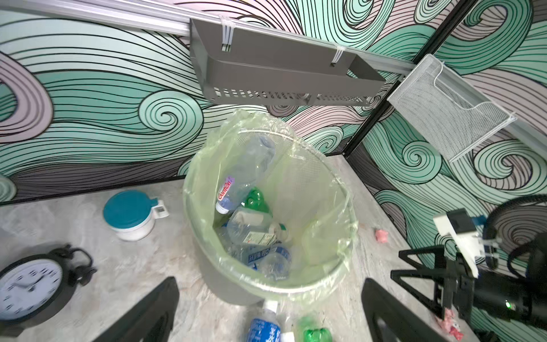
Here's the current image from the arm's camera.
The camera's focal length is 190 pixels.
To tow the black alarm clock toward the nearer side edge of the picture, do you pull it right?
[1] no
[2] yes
1
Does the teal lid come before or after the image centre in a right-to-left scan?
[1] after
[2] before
1
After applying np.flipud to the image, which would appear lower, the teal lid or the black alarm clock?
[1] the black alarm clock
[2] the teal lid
2
